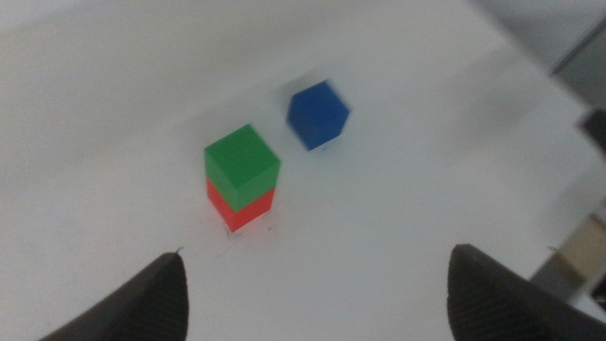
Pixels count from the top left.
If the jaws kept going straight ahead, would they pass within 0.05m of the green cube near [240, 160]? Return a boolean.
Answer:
False
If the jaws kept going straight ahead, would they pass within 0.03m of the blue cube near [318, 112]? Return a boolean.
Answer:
False
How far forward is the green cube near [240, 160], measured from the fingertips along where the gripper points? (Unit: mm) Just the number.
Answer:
249
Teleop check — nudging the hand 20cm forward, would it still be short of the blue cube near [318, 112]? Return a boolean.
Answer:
True
